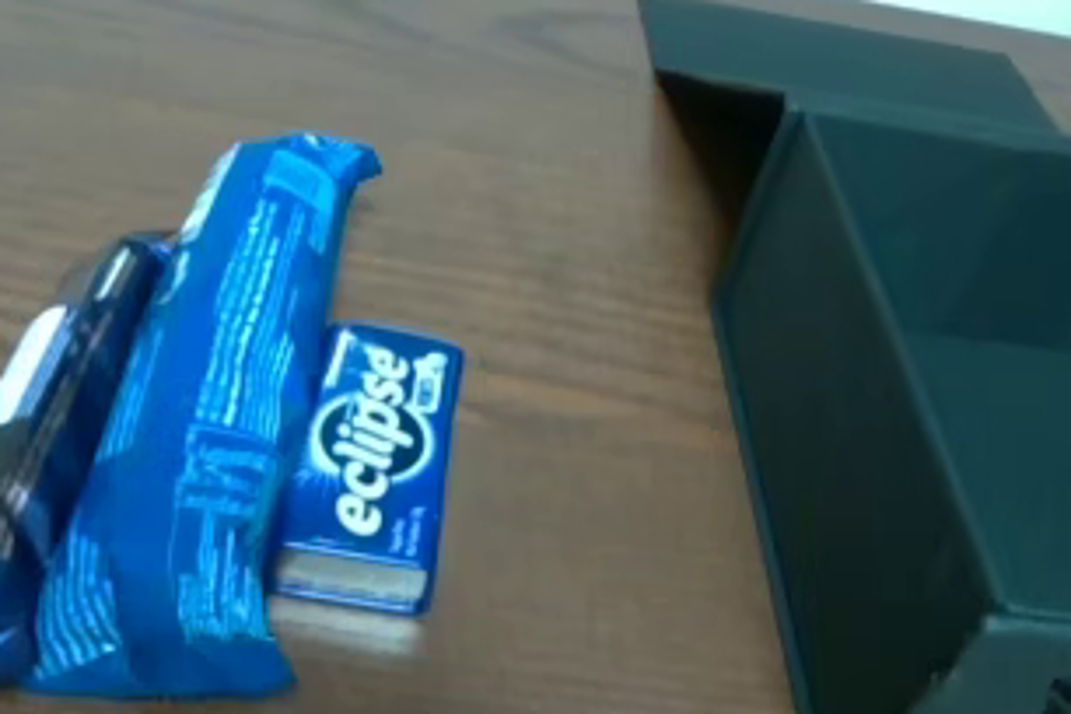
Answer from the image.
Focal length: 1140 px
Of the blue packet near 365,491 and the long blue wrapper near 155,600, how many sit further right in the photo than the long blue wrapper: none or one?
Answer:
one
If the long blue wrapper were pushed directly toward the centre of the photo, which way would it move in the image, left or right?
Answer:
right
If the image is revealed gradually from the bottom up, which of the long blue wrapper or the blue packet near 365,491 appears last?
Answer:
the blue packet
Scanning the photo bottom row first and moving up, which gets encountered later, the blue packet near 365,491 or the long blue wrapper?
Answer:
the blue packet
